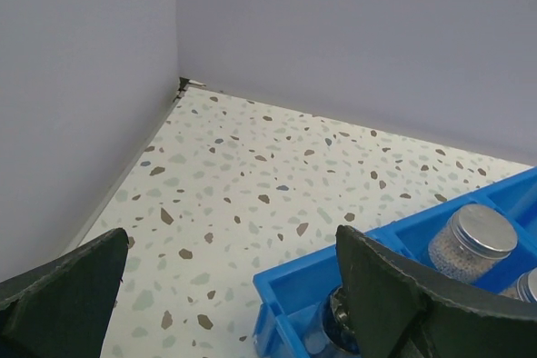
the blue bin near <292, 289> sideways distance from gripper: 2 inches right
fingertips to the blue bin near <292, 289> along approach axis: 3 inches
